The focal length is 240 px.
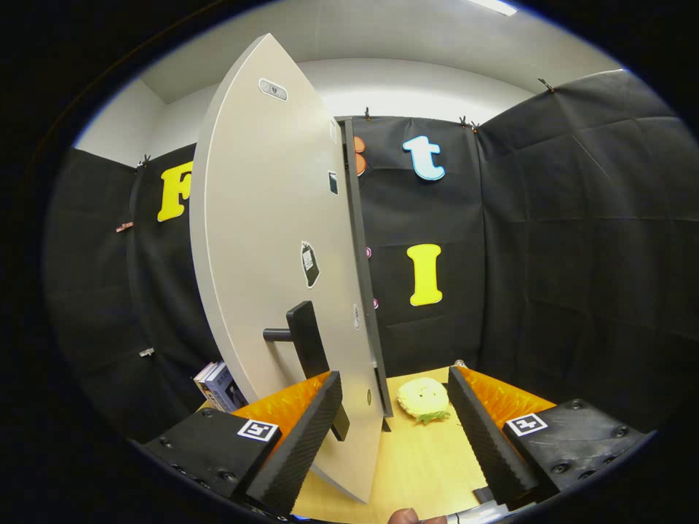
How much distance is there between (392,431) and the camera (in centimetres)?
56.0

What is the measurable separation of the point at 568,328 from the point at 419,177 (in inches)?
38.87

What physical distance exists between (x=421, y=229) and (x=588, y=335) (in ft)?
2.893

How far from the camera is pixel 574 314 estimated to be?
552 millimetres

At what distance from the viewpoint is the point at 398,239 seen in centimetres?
102.6

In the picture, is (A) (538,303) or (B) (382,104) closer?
(A) (538,303)

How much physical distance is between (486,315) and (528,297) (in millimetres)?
302

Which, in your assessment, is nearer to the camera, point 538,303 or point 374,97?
point 538,303

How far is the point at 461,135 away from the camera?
100.7 cm

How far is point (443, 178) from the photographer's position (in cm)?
101.3

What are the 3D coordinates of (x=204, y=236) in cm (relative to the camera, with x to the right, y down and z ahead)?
(-8.7, -1.8, 12.4)

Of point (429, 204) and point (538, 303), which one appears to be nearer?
point (538, 303)

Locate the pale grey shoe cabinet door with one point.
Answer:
[269,240]

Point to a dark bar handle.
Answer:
(304,342)

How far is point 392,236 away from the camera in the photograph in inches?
40.32

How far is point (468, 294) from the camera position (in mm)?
1048

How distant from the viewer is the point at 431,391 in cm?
64.0

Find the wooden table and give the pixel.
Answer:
(421, 466)

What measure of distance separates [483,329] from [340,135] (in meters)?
1.193

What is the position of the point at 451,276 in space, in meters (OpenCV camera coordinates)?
(0.473, 0.075, 1.043)
